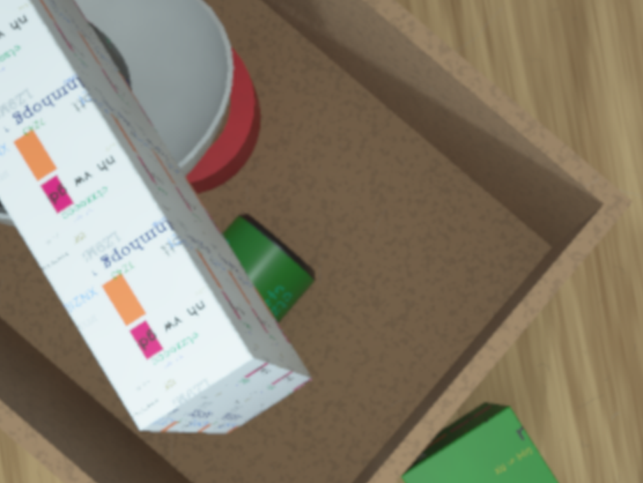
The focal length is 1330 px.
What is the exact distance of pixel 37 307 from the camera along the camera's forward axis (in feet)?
3.000

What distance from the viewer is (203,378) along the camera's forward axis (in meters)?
0.544

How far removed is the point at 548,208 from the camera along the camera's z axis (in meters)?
0.802

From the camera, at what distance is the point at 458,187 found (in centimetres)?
91.0

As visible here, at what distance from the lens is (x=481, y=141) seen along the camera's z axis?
783 millimetres

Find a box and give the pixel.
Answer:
(64, 145)

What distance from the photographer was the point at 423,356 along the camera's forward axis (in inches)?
35.37
